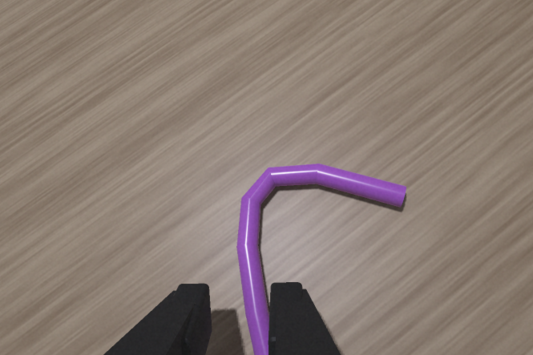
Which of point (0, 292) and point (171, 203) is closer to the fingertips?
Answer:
point (171, 203)
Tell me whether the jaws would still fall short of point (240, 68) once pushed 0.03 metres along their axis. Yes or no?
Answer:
yes
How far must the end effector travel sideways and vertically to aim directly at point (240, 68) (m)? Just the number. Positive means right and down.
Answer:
[-0.005, -0.057]
